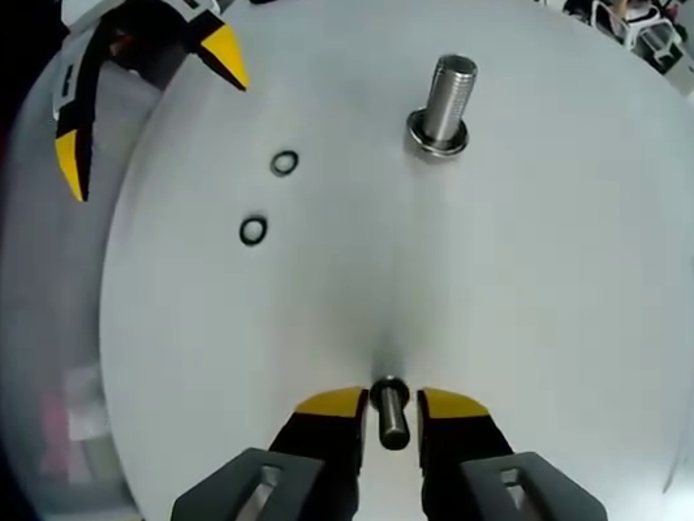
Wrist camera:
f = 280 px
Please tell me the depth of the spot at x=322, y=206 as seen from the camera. That's 16 centimeters.
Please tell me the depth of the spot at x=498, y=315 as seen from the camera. That's 13 centimeters.
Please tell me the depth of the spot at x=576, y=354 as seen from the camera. That's 12 centimeters.
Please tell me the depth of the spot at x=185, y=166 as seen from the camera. That's 18 centimeters.
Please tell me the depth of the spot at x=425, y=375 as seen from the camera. That's 13 centimeters.
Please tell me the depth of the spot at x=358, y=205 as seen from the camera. That's 15 centimeters.
